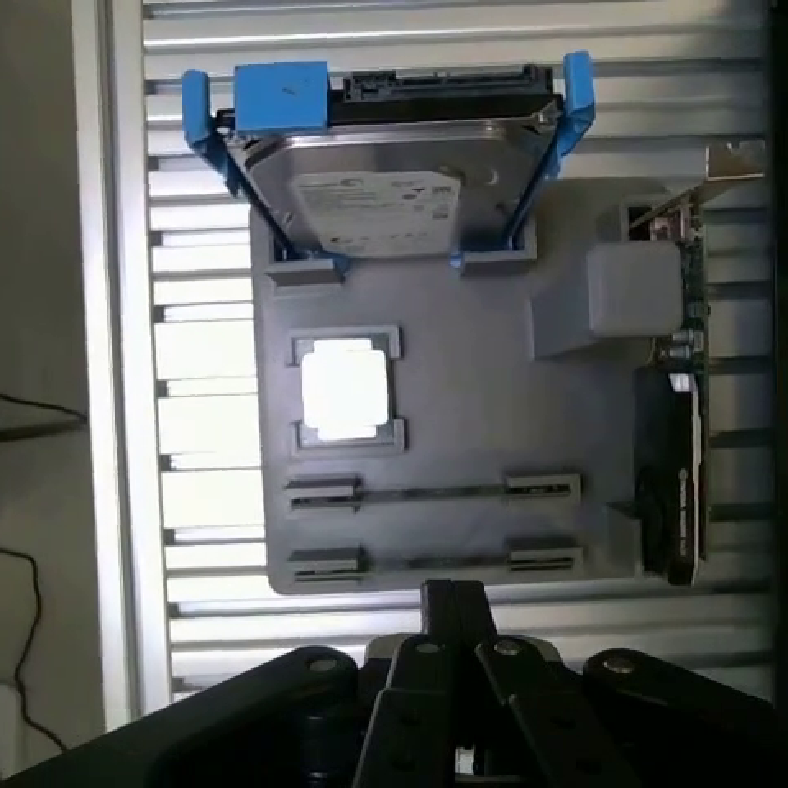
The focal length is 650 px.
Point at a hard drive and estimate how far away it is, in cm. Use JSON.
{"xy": [389, 164], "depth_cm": 20.6}
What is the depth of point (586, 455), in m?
0.332
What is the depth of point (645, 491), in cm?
29.5
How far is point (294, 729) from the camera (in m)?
0.093
